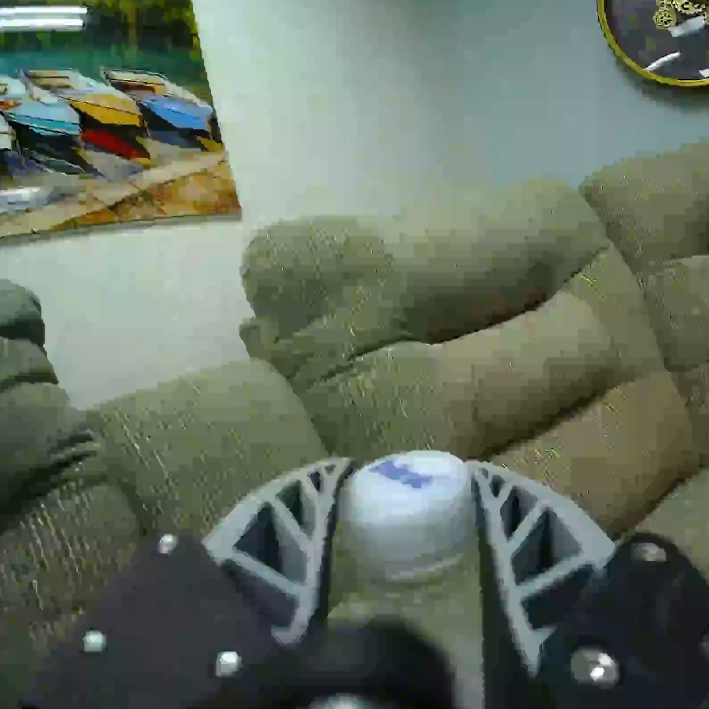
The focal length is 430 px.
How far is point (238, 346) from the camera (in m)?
0.910
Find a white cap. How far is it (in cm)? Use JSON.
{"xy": [407, 508], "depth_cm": 10.4}
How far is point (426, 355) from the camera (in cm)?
66.7
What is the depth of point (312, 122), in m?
1.136
